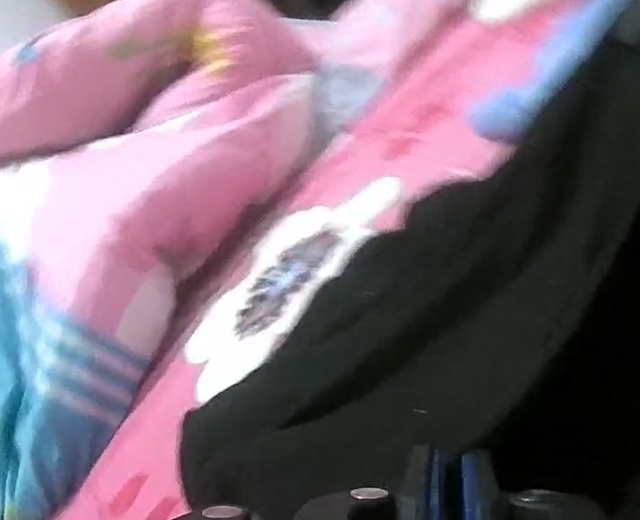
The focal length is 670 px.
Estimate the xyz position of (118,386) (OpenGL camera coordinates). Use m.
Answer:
(-0.200, -0.118, -0.628)

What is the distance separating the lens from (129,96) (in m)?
0.928

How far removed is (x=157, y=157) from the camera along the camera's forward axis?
2.412 feet

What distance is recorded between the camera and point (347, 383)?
0.283 m

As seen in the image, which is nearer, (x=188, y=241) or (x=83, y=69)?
(x=188, y=241)

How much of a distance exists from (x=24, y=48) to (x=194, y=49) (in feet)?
0.825

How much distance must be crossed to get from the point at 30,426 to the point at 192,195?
0.939 ft

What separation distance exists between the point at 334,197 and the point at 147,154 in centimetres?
24.0

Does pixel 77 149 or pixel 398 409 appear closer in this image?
pixel 398 409

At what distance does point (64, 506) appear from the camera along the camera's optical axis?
0.593 metres

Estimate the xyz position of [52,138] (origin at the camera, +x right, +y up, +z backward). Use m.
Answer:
(-0.384, 0.173, -0.892)

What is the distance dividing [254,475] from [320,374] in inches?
2.30

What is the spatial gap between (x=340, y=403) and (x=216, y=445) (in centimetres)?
7.2

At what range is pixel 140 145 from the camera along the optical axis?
79.6 centimetres

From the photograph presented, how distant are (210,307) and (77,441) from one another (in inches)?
7.51

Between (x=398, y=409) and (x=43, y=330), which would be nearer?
(x=398, y=409)

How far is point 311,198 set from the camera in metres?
0.713

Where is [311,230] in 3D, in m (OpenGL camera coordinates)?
(-0.009, 0.028, -0.633)

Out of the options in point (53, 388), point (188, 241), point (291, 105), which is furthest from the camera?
point (291, 105)

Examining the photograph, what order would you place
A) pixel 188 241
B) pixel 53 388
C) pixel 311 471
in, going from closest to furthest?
pixel 311 471, pixel 53 388, pixel 188 241

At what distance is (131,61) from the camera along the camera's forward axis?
90.1 cm

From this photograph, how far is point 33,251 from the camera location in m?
0.712

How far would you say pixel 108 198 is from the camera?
68.7 cm
